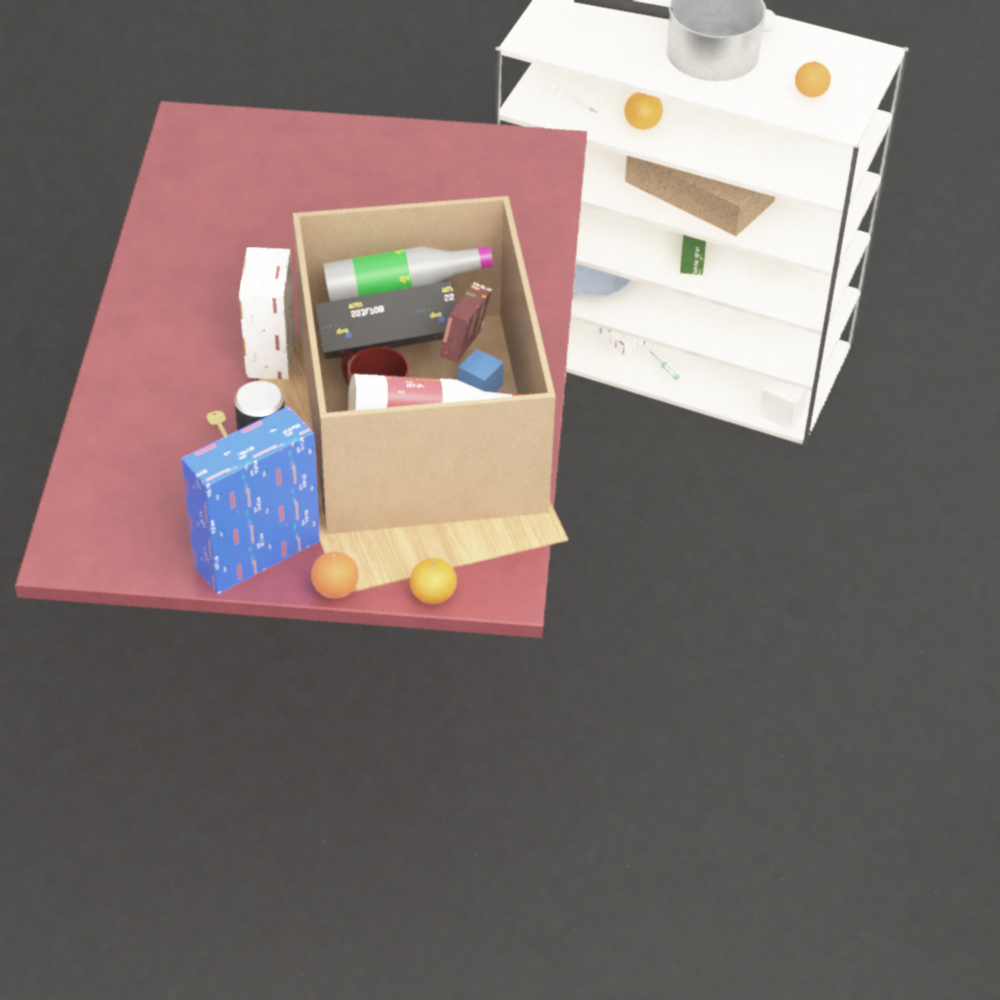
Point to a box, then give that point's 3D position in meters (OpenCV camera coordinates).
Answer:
(465,322), at (-0.046, -0.235, 2.999)

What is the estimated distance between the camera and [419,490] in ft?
9.79

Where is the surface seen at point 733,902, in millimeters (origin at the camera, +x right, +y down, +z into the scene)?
(379, 654, 3686)

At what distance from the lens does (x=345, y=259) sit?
10.464 ft

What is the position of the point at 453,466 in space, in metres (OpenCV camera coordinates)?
(-0.061, -0.044, 2.959)

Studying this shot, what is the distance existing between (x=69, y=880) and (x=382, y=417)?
1220 millimetres

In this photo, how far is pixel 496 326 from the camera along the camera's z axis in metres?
3.30

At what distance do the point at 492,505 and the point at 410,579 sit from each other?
173 mm

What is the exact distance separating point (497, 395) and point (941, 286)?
6.431ft

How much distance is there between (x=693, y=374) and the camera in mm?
4504

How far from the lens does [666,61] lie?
4006 millimetres

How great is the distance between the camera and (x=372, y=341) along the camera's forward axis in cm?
310.0

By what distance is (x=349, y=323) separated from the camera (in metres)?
3.10

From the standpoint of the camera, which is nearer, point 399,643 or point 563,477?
point 399,643

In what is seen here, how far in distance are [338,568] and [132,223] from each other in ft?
2.68

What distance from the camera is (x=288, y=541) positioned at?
9.744ft

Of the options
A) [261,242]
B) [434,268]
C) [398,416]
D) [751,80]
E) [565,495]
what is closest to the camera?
[398,416]

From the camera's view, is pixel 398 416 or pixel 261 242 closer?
pixel 398 416
